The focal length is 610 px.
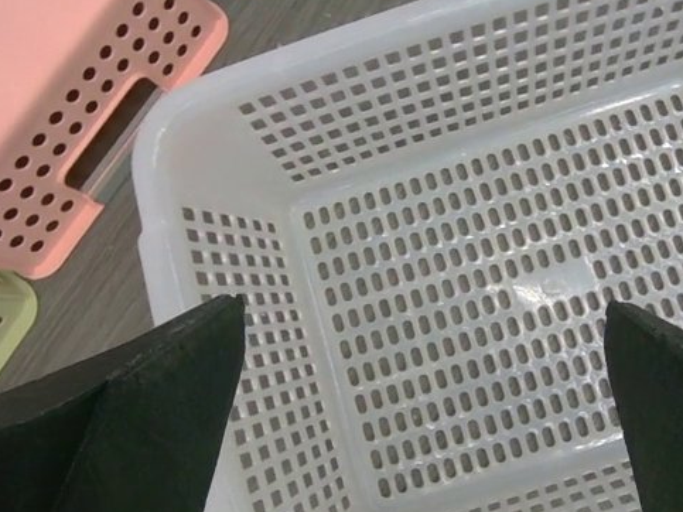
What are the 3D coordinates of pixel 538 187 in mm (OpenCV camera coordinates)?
(114, -40, 342)

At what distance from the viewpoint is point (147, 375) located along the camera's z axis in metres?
0.105

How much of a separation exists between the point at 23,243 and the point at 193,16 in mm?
166

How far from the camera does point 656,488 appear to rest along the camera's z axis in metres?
0.108

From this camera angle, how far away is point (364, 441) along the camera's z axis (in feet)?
1.138

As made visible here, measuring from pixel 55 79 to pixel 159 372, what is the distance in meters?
0.273

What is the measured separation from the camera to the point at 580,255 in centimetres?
33.2

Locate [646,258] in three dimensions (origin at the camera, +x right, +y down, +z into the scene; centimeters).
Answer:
(17.3, 0.1, 32.6)

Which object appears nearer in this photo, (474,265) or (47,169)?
(474,265)

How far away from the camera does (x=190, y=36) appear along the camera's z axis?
15.28 inches

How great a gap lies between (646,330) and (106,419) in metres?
0.095

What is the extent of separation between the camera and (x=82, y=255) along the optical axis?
0.403 metres

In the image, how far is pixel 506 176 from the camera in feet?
1.135

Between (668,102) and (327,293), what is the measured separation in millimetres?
229

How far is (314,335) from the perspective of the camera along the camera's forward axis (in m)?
0.354

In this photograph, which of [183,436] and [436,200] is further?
[436,200]

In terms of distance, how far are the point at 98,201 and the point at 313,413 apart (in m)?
0.189

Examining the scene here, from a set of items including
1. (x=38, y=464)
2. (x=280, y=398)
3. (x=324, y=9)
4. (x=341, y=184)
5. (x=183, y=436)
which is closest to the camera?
(x=38, y=464)

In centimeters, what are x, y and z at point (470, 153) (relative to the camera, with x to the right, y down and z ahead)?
(7.7, -6.1, 35.3)

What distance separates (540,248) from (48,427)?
0.298 m

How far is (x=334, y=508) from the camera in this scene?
1.049 feet

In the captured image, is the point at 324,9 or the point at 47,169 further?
the point at 324,9

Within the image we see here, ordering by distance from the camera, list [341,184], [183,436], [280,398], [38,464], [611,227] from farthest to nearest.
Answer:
[341,184] > [611,227] > [280,398] > [183,436] > [38,464]
